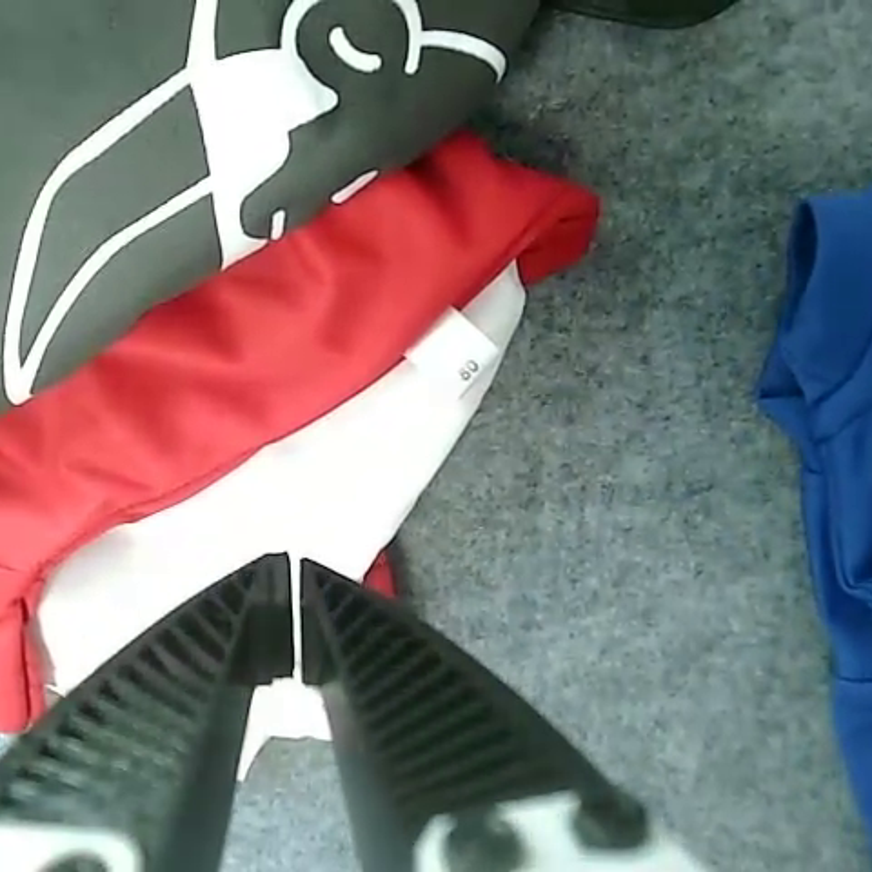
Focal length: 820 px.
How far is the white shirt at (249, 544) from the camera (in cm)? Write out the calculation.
Physical span ~ 12.7 cm
Opposite edges: (49, 675), (487, 389)
Apparent span = sqrt((487 - 49)**2 + (675 - 389)**2) = 523 px
Distance from the camera = focal length * physical span / apparent span = 820 * 12.7 / 523 = 19.9 cm
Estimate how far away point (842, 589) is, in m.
0.213
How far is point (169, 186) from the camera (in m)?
0.161
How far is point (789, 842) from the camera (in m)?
0.231
